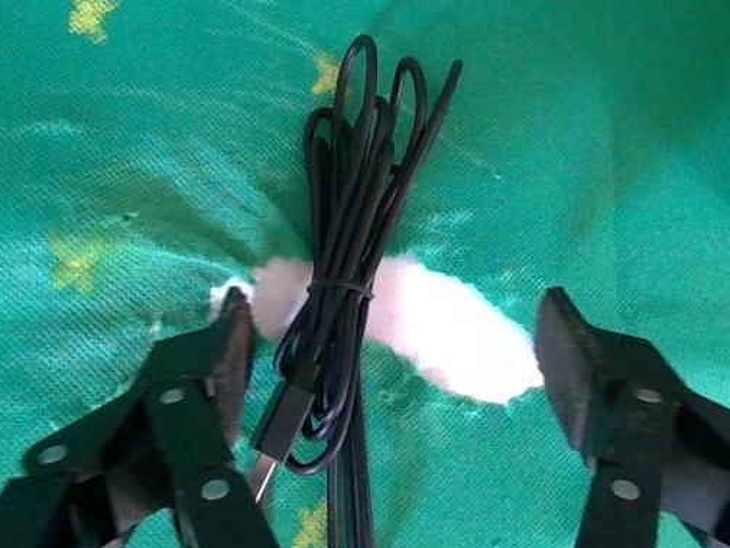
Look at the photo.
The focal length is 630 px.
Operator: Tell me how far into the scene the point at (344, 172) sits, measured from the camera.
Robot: 169 mm
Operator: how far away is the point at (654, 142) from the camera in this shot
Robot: 206 mm
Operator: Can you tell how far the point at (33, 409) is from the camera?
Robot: 146 mm
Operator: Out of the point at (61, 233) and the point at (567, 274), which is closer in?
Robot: The point at (61, 233)
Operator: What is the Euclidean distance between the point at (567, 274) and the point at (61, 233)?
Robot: 140 mm
